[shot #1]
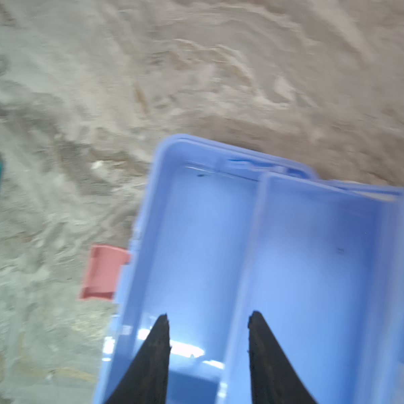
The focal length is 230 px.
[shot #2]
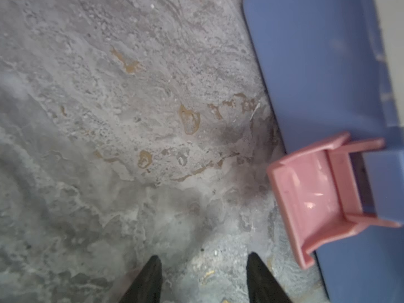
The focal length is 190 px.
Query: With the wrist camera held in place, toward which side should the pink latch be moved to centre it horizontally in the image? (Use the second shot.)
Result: left
